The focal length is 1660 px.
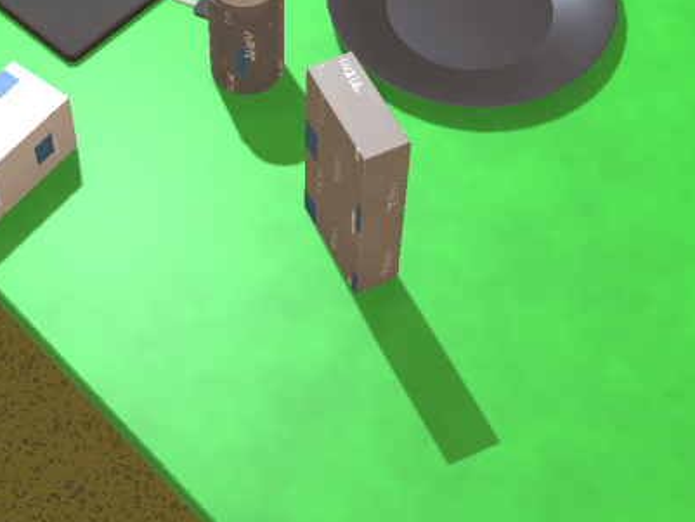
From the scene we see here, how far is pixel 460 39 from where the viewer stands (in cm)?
149.2

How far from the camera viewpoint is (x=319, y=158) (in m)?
1.296

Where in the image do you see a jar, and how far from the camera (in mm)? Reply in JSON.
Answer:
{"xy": [245, 19], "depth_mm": 1365}

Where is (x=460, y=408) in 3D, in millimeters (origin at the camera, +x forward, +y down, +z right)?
(1294, 114, 87)

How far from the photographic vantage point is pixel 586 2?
1.508 meters

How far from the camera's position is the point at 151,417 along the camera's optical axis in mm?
1280

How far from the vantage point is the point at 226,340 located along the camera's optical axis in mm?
1320

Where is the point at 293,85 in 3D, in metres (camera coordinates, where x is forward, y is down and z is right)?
(1.462, -0.155, -0.047)

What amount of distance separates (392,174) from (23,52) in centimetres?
42.7

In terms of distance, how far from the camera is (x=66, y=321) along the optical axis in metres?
1.324

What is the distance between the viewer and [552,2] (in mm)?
1518

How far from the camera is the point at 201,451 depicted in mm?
1266
